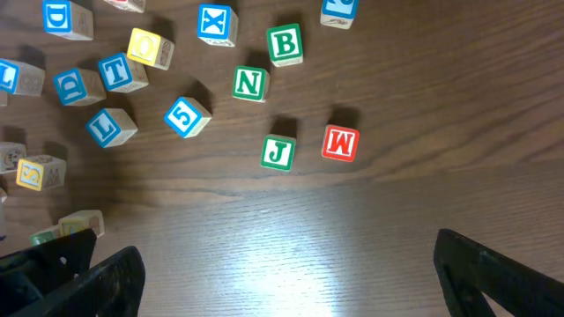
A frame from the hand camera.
If a scanner read the photo column by column starting from the left, which would it reach first: the yellow cube located at 152,48 or the green picture cube located at 283,35?
a: the green picture cube
b: the yellow cube
b: the yellow cube
If you tore the picture into two strips with a vertical tear separating the green picture cube located at 283,35 from the yellow cube located at 152,48, which strip would the yellow cube located at 152,48 be on, the right or left strip?
a: left
b: right
a: left
From the camera's view, which side of the gripper, left or right, is opposite the side the blue-faced cube located at 218,20 is on?
a: right
b: left
a: right
